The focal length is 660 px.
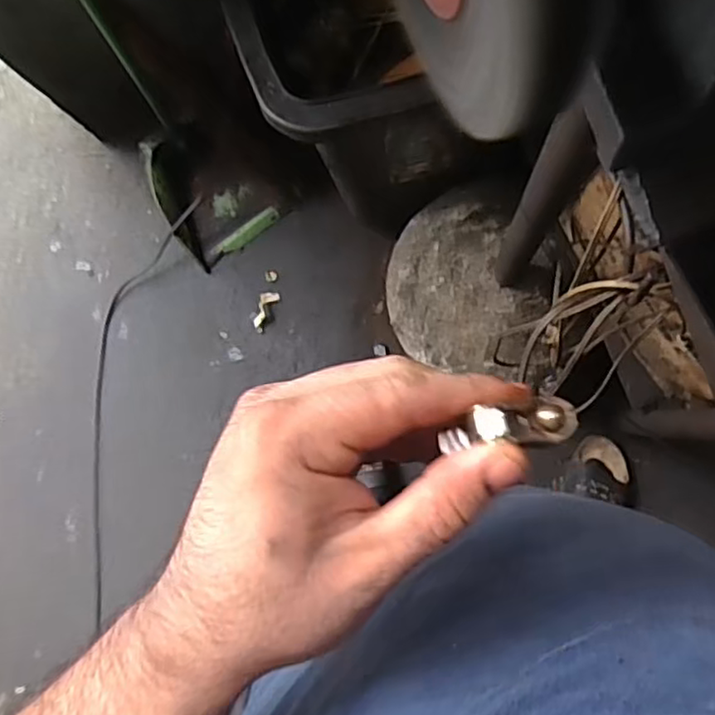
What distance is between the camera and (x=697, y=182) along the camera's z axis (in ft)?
0.786

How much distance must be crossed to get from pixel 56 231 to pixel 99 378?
348 mm

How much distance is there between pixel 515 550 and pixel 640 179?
0.170 metres

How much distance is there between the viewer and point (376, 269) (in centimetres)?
137.4

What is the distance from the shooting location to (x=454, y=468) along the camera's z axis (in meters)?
0.203

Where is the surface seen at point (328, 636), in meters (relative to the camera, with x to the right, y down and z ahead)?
(-0.008, 0.085, 0.210)

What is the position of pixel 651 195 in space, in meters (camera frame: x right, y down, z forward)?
(0.117, -0.064, 0.246)

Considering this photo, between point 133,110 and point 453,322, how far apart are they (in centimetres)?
84.9

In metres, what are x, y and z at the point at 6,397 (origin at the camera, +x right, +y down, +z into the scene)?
(-0.760, 0.083, 1.573)

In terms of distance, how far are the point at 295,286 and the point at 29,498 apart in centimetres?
78.3

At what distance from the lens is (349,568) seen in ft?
0.662

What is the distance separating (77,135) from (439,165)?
92.4cm

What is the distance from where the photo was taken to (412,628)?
269mm

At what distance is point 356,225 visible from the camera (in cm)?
136.8

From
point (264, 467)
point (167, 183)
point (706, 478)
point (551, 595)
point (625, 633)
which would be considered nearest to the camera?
point (264, 467)

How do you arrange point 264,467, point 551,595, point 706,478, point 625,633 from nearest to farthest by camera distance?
point 264,467 < point 625,633 < point 551,595 < point 706,478

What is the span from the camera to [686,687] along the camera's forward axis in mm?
219

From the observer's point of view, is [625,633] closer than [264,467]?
No

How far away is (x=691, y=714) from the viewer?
208mm

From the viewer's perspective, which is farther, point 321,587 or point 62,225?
point 62,225

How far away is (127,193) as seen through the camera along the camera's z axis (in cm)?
150.6

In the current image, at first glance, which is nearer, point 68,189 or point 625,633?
point 625,633

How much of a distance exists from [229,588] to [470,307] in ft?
2.970
